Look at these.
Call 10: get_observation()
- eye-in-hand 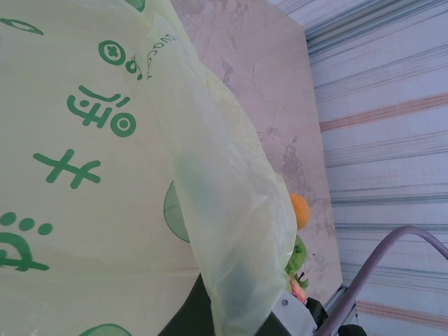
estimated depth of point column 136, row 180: 11.2 inches
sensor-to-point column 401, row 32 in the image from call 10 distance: 25.8 inches
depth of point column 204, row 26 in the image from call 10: 17.1 inches
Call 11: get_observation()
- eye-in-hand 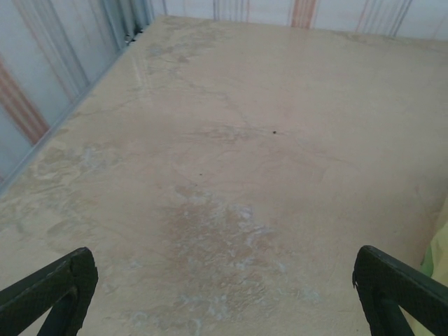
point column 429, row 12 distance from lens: 15.0 inches
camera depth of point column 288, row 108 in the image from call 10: 24.4 inches
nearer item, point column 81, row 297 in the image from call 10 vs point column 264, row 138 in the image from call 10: point column 81, row 297 in the image from call 10
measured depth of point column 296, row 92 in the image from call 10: 26.1 inches
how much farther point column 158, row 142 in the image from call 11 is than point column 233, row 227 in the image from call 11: 2.4 inches
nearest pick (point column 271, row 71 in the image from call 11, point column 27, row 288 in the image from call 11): point column 27, row 288 in the image from call 11
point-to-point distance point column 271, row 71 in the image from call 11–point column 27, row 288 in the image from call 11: 13.8 inches
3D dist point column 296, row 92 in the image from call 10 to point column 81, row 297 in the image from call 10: 23.6 inches
